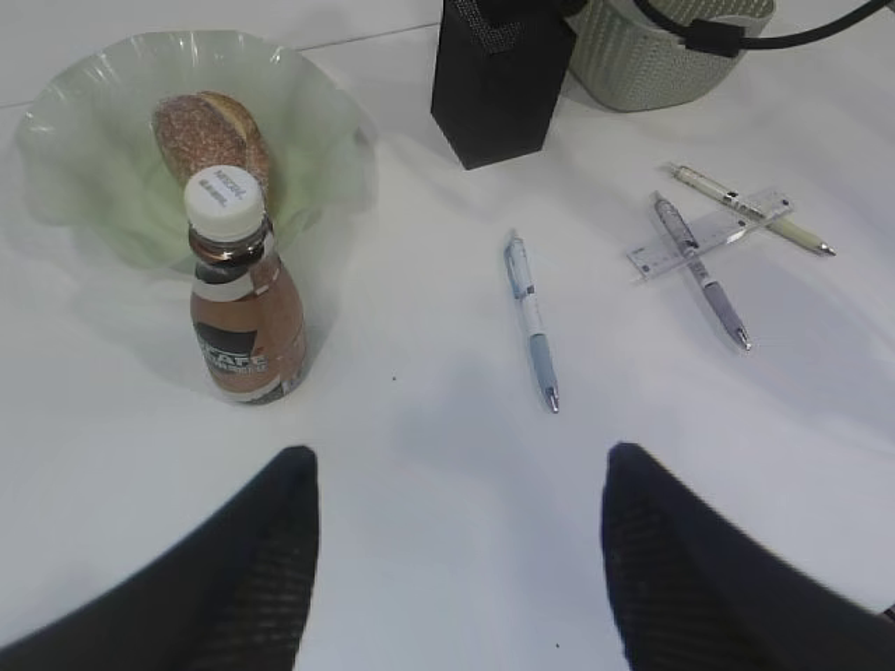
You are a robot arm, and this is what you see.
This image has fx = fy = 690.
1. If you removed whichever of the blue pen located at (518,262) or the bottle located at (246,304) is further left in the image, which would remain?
the blue pen
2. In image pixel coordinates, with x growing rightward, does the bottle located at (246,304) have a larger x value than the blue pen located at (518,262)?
no
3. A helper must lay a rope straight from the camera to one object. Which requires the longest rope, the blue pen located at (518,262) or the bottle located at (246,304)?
the blue pen
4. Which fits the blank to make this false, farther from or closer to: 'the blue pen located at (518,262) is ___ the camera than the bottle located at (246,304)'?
closer to
